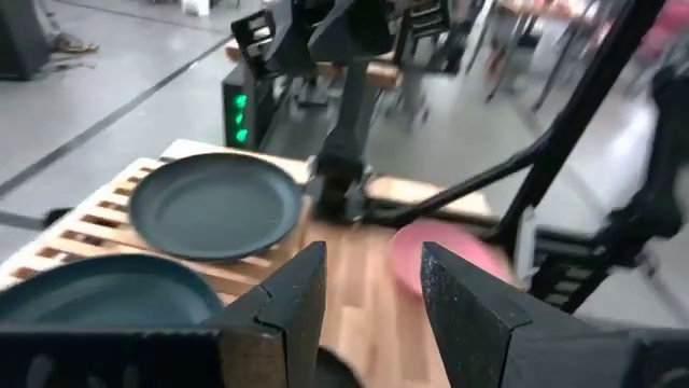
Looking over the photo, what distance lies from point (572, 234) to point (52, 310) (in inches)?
34.83

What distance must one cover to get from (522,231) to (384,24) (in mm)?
551

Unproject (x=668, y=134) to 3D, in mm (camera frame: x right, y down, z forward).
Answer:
(573, -112, 615)

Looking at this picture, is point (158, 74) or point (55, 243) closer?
point (55, 243)

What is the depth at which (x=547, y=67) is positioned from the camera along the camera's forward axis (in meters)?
4.123

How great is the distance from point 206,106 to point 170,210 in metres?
2.904

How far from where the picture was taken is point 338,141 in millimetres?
640

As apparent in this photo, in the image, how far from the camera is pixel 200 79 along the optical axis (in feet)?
11.234

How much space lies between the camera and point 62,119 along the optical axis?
2.523m

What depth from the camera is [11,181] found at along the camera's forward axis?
1.954 metres

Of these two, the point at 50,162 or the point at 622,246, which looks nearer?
the point at 622,246

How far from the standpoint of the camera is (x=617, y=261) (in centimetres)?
72.1

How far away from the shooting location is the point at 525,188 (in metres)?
0.643

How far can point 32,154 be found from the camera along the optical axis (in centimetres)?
216.8

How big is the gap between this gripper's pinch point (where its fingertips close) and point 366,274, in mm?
519

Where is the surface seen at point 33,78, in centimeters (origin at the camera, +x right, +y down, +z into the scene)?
(-266.9, -100.9, 293.7)

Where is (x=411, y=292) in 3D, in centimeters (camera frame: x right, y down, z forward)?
(11.1, 16.4, 59.7)

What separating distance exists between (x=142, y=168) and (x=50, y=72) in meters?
3.660

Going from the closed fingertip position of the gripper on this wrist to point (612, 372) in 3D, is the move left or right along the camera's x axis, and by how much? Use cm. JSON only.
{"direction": "right", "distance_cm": 2.1}

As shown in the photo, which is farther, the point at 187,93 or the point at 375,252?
the point at 187,93

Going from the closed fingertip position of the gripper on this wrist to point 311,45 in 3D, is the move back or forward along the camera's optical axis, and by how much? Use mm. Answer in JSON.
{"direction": "forward", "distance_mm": 111}

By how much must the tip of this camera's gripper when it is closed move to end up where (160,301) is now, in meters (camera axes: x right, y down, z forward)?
(-0.171, 0.071, 0.190)

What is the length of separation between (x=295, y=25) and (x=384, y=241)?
1.610 feet

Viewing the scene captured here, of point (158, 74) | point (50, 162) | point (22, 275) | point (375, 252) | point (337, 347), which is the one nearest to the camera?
point (22, 275)

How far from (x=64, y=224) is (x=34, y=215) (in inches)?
76.02

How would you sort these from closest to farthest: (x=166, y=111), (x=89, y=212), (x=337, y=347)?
(x=89, y=212) < (x=337, y=347) < (x=166, y=111)

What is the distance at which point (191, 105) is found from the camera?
2978 millimetres
